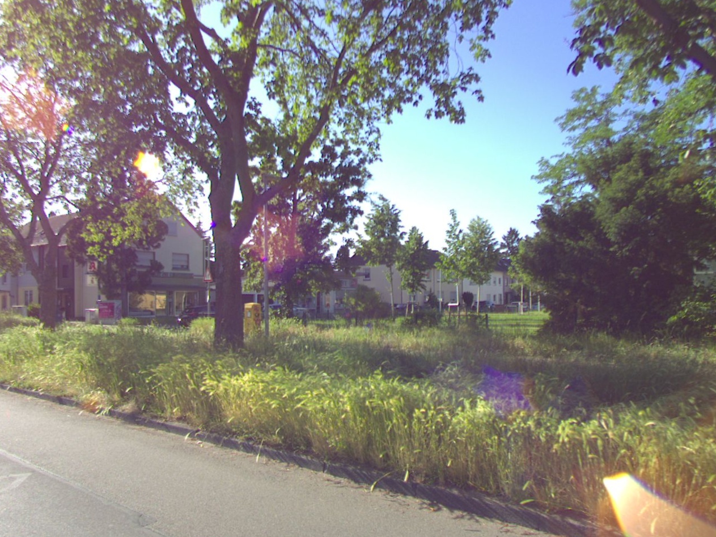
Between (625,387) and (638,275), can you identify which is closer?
(625,387)

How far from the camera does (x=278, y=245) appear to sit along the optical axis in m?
22.0

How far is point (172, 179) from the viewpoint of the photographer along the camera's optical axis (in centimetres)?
1957

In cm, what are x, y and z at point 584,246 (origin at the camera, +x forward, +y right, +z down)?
(1633, 627, -59)

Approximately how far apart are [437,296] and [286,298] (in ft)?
195

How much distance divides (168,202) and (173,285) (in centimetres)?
3178

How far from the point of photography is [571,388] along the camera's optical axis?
6054mm

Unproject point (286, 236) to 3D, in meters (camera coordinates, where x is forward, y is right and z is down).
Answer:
(22.55, -2.91, -1.23)

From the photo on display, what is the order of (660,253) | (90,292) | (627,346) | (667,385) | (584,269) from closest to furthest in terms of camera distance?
1. (667,385)
2. (627,346)
3. (660,253)
4. (584,269)
5. (90,292)

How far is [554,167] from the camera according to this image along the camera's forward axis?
3148cm

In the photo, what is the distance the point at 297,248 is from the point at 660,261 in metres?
11.9

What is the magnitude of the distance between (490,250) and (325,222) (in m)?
21.6

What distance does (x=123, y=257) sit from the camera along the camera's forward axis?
3832 centimetres

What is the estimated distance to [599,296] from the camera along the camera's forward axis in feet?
54.1

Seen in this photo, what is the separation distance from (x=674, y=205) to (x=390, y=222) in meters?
18.8

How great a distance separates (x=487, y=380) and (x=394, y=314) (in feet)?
44.5

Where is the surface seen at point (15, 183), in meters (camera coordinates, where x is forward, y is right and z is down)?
(15.90, -9.99, -2.42)

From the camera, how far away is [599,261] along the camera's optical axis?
15.6 meters

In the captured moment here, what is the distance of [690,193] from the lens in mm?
14176

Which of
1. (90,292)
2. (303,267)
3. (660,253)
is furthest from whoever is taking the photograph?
(90,292)

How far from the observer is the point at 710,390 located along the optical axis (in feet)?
18.2

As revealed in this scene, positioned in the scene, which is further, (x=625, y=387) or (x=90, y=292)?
(x=90, y=292)
